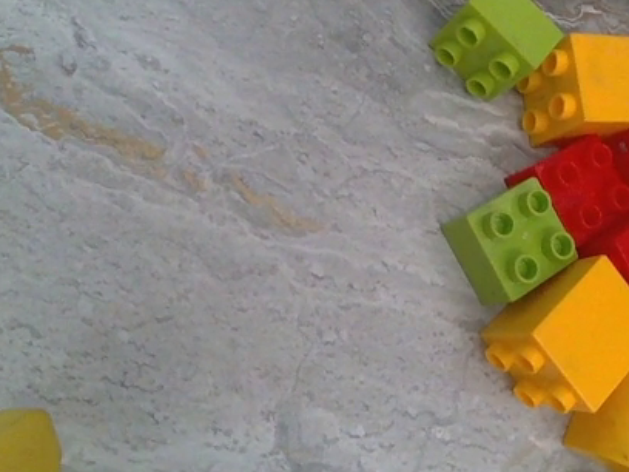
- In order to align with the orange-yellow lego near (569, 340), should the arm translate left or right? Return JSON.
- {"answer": "right"}
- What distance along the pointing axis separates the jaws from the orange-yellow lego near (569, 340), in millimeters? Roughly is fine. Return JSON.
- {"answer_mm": 81}
